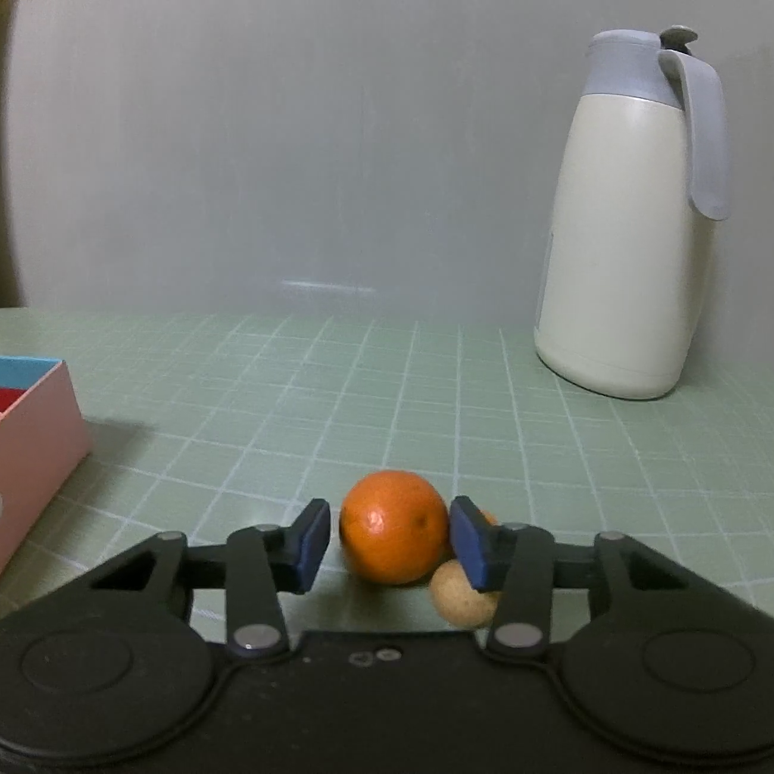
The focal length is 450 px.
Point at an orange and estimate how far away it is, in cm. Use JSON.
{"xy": [395, 522], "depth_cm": 14.9}
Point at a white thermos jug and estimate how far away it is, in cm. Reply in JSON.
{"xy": [646, 165], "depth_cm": 21.5}
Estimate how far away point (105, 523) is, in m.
0.181
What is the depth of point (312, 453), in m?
0.241
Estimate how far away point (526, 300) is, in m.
0.407
